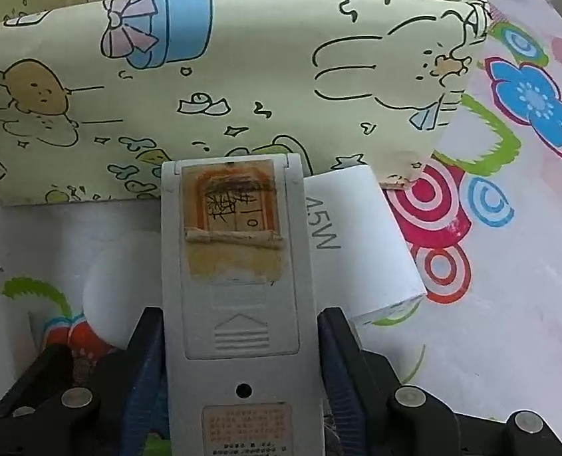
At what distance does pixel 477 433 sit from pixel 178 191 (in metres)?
0.102

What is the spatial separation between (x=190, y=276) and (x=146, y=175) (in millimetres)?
54

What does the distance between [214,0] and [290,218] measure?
0.064 metres

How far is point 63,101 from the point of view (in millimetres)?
102

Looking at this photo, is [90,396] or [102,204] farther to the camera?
[102,204]

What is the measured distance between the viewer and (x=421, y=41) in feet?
0.330

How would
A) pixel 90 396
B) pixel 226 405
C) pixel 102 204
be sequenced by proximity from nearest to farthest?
pixel 90 396 → pixel 226 405 → pixel 102 204

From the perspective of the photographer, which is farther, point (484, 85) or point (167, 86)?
point (484, 85)

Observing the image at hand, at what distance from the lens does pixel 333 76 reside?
11.0 cm

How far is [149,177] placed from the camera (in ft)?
0.485

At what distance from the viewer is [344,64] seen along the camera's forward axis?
0.349 ft

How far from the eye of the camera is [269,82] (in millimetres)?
109

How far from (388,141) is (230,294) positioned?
78 mm

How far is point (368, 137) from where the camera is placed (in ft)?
0.454

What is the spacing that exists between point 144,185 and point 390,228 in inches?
3.70

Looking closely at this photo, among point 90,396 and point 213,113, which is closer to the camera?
point 90,396

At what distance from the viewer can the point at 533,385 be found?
0.474 ft

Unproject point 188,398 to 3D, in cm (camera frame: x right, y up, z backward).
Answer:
(-2.4, -4.6, -10.1)

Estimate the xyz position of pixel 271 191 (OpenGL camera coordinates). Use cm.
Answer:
(-0.3, 1.1, -12.1)

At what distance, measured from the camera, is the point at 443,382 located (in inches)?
5.70

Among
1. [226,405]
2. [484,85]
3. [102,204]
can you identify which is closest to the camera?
[226,405]

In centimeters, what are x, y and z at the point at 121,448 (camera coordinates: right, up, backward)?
(-2.9, -4.2, -6.6)

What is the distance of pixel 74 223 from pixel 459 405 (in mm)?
178
